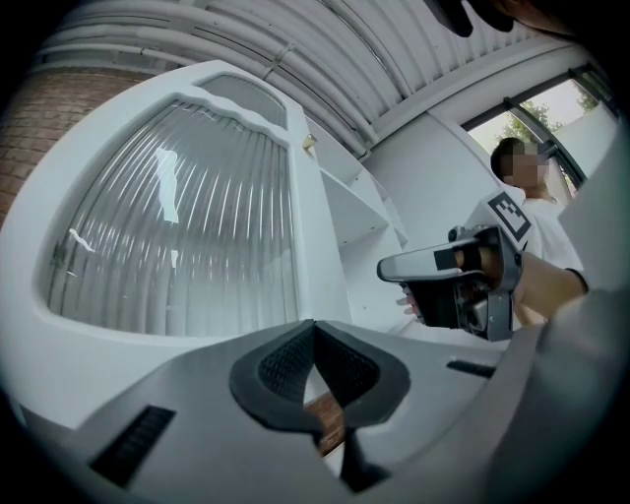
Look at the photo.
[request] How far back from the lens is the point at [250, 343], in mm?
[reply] 68 mm
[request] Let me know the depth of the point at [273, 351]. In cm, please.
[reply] 6.2 cm
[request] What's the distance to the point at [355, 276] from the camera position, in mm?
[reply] 582 mm
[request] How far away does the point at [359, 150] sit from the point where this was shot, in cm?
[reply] 112.3 cm
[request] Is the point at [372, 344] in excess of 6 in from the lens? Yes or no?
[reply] no
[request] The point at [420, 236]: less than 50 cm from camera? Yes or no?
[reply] no
